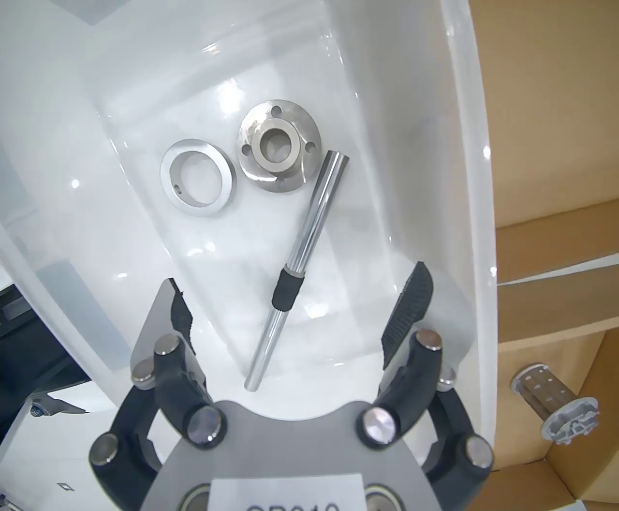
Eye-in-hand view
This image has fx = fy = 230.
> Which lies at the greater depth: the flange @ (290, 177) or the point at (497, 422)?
The point at (497, 422) is the more distant one.
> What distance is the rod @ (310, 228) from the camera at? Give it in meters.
Roughly 0.182 m.
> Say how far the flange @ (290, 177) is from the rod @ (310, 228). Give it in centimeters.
About 4.2 cm.
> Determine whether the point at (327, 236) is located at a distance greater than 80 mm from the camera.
Yes
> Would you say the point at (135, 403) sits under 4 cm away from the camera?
No
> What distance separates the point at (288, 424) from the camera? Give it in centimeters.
5.8 cm, roughly.
